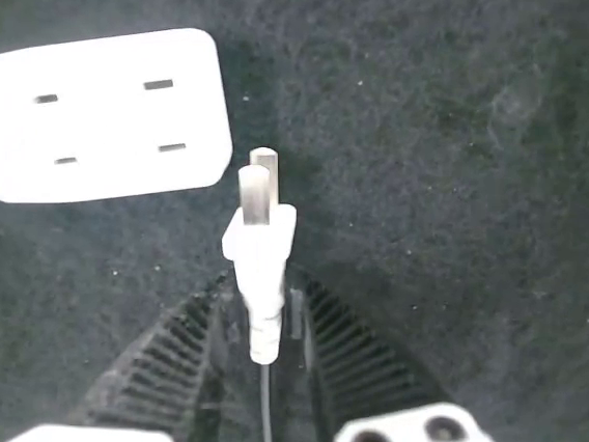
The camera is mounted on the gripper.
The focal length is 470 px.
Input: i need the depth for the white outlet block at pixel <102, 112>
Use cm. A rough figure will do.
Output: 9cm.
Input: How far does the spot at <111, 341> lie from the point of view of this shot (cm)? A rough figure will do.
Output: 13cm.
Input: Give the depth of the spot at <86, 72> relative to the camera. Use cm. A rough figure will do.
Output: 9cm.
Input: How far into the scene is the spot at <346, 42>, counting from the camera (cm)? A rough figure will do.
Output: 10cm.
